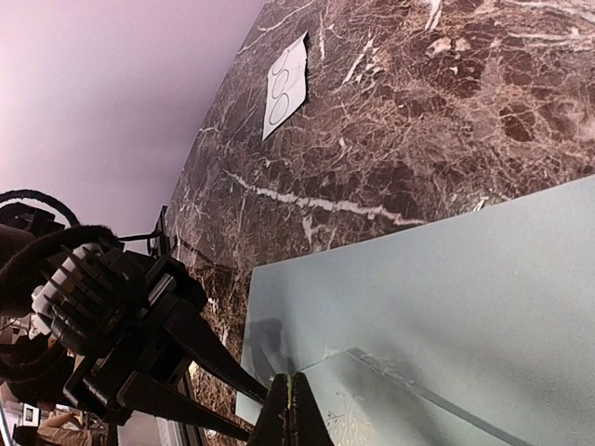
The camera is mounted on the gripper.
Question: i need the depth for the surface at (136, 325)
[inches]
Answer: 5.6 in

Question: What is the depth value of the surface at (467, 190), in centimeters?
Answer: 11.1 cm

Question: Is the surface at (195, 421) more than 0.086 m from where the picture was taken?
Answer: yep

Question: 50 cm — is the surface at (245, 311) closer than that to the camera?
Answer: yep

